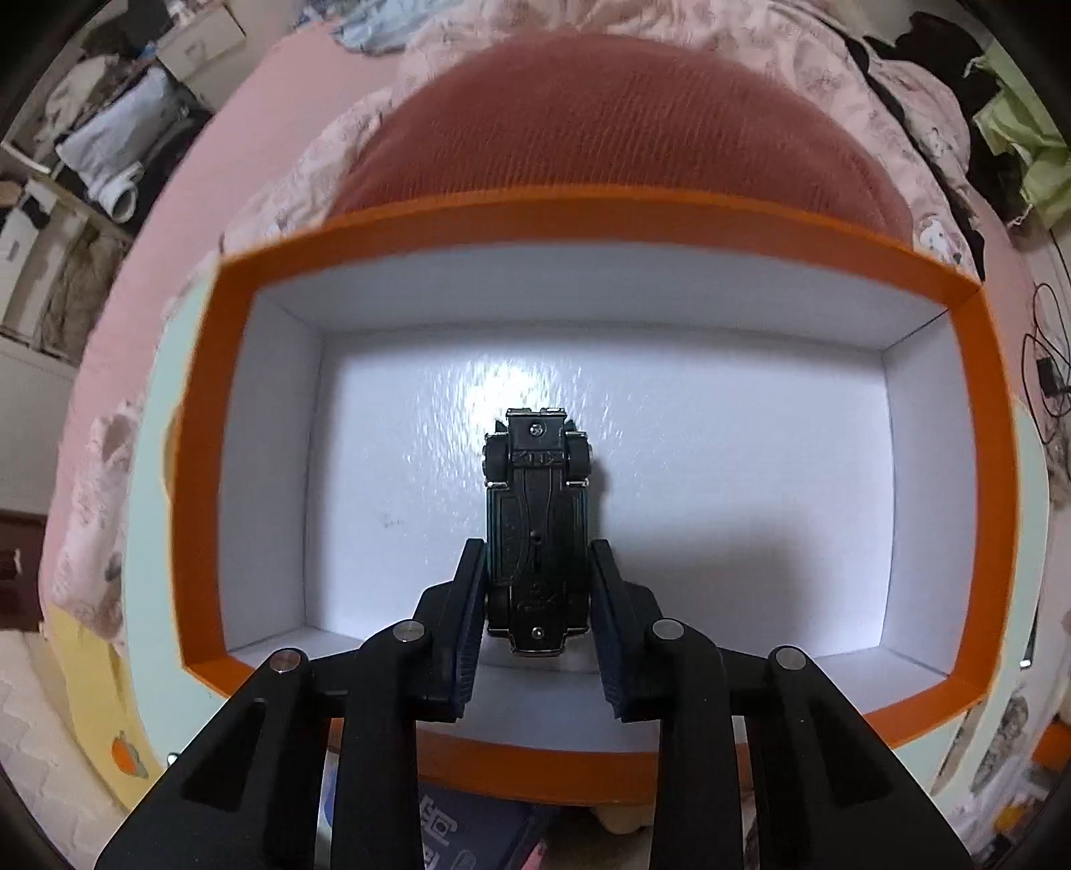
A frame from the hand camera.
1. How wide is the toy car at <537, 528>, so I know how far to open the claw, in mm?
About 29 millimeters
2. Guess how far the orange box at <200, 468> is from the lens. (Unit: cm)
About 9.4 centimeters
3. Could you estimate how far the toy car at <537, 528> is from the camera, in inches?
About 4.6 inches
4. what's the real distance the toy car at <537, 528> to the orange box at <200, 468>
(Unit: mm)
About 105 millimeters
